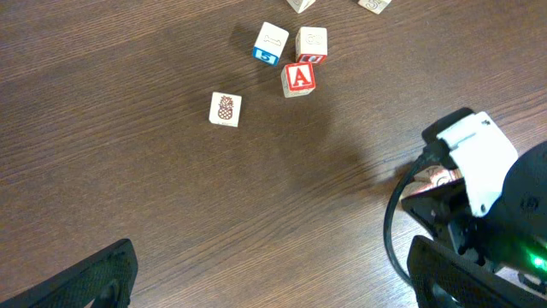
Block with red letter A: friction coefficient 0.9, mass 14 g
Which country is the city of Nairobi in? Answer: Kenya
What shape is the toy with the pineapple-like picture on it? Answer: A cube
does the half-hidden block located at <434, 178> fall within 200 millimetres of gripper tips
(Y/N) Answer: N.
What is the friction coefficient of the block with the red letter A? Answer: The friction coefficient of that block is 0.9.
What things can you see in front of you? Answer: I can see several small toy blocks on a wooden surface, a black and white device with a cable and a green light, and dark gripper fingers.
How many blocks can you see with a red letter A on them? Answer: There is one block with a red letter A.
